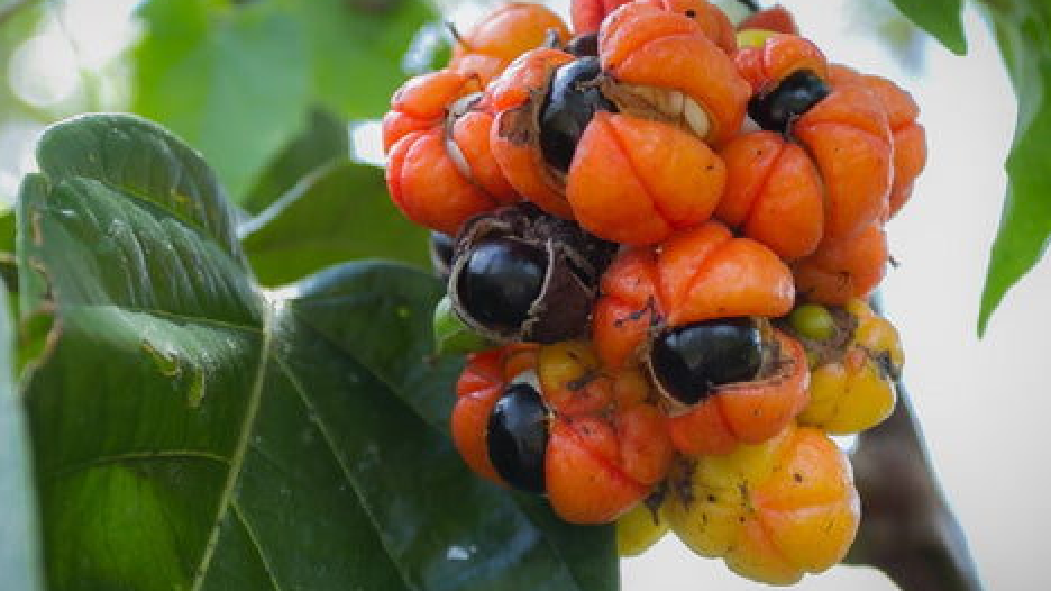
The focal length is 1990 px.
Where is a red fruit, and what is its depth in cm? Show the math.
Location: (641, 180)
Endpoints: (569, 174), (724, 185)
Size in pixels = √((724 − 569)² + (185 − 174)²) = 155 px
True size ≈ 1.6 cm
Distance from the camera = focal length × true size ÷ size in pixels = 1990 × 1.6 ÷ 155 = 20.5 cm
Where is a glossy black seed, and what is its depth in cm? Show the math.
Location: (706, 358)
Endpoints: (652, 374), (760, 340)
Size in pixels = √((760 − 652)² + (374 − 340)²) = 113 px
True size ≈ 1.2 cm
Distance from the camera = focal length × true size ÷ size in pixels = 1990 × 1.2 ÷ 113 = 21.1 cm
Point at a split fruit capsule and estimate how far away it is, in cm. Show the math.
Location: (706, 335)
Endpoints: (647, 248), (771, 437)
Size in pixels = √((771 − 647)² + (437 − 248)²) = 226 px
True size ≈ 2.3 cm
Distance from the camera = focal length × true size ÷ size in pixels = 1990 × 2.3 ÷ 226 = 20.3 cm
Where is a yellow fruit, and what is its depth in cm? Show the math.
Location: (769, 506)
Endpoints: (663, 508), (858, 502)
Size in pixels = √((858 − 663)² + (508 − 502)²) = 195 px
True size ≈ 2.1 cm
Distance from the camera = focal length × true size ÷ size in pixels = 1990 × 2.1 ÷ 195 = 21.4 cm
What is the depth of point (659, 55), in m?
0.20
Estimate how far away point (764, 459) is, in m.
0.21
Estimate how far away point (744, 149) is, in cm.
21.1
